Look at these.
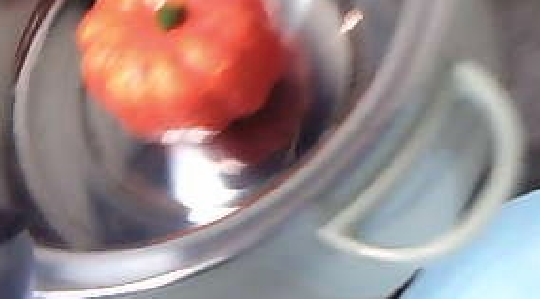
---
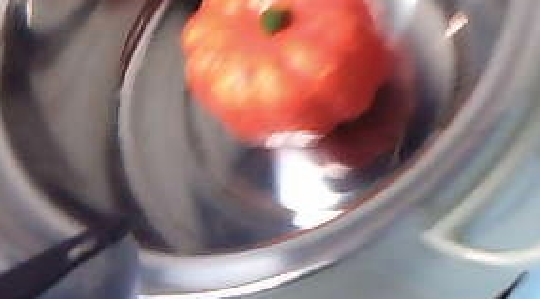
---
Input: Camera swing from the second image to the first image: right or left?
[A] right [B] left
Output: A
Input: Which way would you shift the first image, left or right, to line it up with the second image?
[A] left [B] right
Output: B
